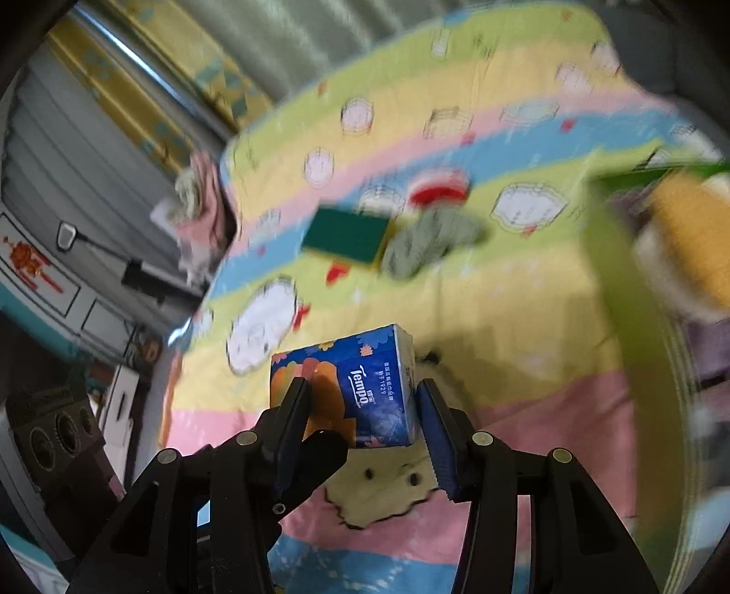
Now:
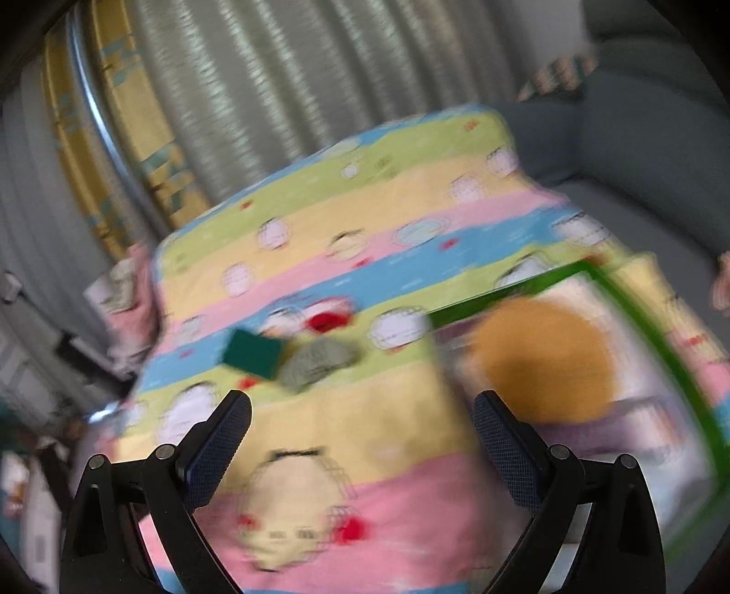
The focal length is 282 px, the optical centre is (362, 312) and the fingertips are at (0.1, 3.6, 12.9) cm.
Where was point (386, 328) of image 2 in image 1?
[512, 205]
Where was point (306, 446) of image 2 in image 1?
[422, 350]
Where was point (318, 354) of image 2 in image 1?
[435, 225]
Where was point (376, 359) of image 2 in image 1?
[507, 238]
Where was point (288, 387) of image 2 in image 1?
[395, 271]
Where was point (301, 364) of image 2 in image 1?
[414, 238]
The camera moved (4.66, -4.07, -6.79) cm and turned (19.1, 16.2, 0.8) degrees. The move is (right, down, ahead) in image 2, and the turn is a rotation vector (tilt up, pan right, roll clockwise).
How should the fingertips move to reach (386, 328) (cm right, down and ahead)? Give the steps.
Same point in image 1: (512, 205)
Lens distortion: too large to triangulate
Depth ≈ 36.5 cm
Right of the camera = (x - centre x) * depth / focal length = (386 - 362) * 36.5 / 282 = 3.1 cm
Down from the camera = (y - centre y) * depth / focal length = (328 - 312) * 36.5 / 282 = 2.1 cm
Offset = (right, down, depth) - fingertips = (3.1, 2.1, 36.5) - (0.1, 3.6, 12.9) = (3.0, -1.5, 23.6) cm
Between the fingers? no
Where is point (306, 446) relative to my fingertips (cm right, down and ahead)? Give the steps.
Same point in image 1: (422, 350)
Lens distortion: too large to triangulate
Depth ≈ 27.5 cm
Right of the camera ≈ -6.0 cm
Down from the camera ≈ 14.3 cm
Offset = (right, down, depth) - fingertips = (-6.0, 14.3, 27.5) - (0.1, 3.6, 12.9) = (-6.1, 10.7, 14.6) cm
Between the fingers? no
